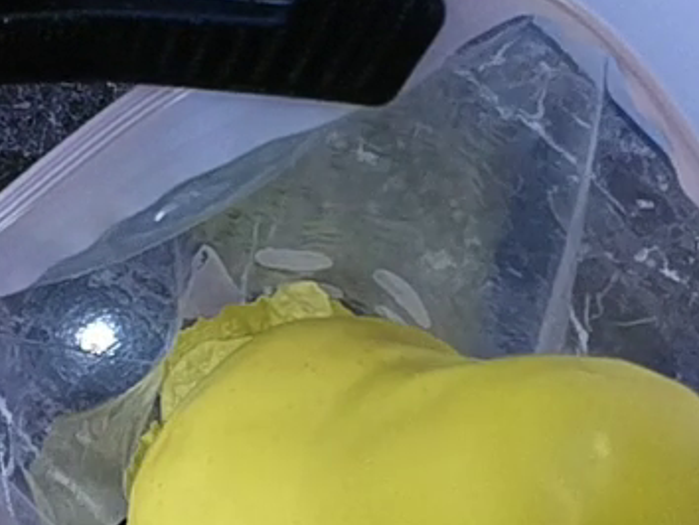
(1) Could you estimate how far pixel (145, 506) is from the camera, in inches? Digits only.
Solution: 3.1
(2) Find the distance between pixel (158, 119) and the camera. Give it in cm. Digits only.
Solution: 8.2
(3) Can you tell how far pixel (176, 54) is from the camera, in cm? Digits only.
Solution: 7.0
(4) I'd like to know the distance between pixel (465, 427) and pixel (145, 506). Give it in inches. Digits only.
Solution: 1.6
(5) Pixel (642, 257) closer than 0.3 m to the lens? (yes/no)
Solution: no
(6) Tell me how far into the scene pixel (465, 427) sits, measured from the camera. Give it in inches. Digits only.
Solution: 2.6
